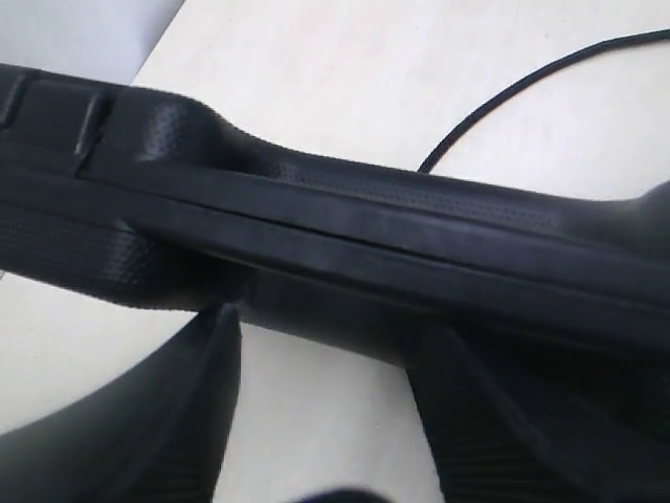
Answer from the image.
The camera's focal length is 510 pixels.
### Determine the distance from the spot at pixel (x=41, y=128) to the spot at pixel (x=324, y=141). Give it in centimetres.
around 25.6 cm

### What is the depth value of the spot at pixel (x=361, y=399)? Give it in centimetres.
around 29.7 cm

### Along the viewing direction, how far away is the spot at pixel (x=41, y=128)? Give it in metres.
around 0.131 m

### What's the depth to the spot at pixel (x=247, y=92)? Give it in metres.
around 0.414 m

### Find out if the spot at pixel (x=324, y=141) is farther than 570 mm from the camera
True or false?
false

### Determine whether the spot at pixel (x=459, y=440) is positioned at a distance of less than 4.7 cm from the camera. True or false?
false

